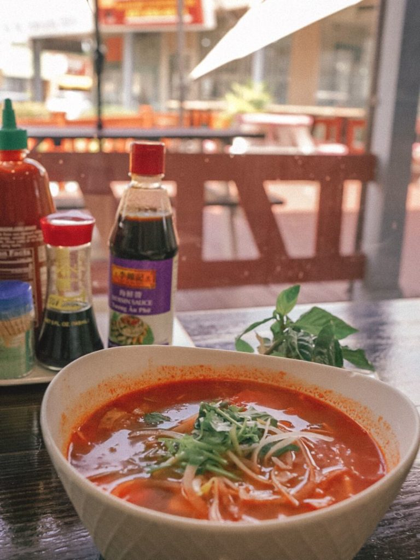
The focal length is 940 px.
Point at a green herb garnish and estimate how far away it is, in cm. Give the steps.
Location: (218, 439)
Edge pixels: (151, 467), (276, 421)
Apparent span = sqrt((276 - 151)**2 + (467 - 421)**2) = 133 px
Physical span ~ 8.1 cm
Depth = focal length * physical span / apparent span = 940 * 8.1 / 133 = 57.2 cm
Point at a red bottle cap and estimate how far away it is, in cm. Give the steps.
Location: (68, 228)
Edge pixels: (42, 229), (93, 227)
Apparent span = sqrt((93 - 42)**2 + (229 - 227)**2) = 51 px
Physical span ~ 4.1 cm
Depth = focal length * physical span / apparent span = 940 * 4.1 / 51 = 75.6 cm
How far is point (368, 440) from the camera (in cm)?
61.5
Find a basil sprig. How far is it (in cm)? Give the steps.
Location: (305, 334)
Edge pixels: (254, 322), (372, 364)
Apparent span = sqrt((372 - 254)**2 + (364 - 322)**2) = 125 px
Physical span ~ 9.9 cm
Depth = focal length * physical span / apparent span = 940 * 9.9 / 125 = 74.4 cm
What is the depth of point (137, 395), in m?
0.660
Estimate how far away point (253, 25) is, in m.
0.917
